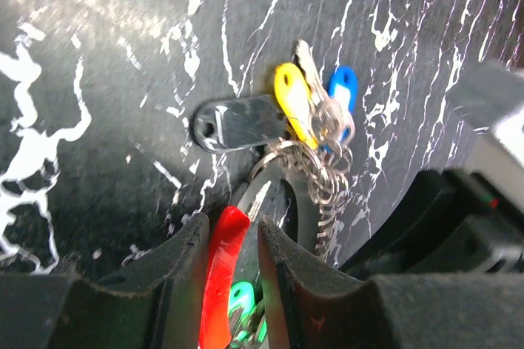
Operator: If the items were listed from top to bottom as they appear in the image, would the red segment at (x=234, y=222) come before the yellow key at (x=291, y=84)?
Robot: No
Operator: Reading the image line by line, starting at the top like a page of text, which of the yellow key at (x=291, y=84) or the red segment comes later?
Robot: The red segment
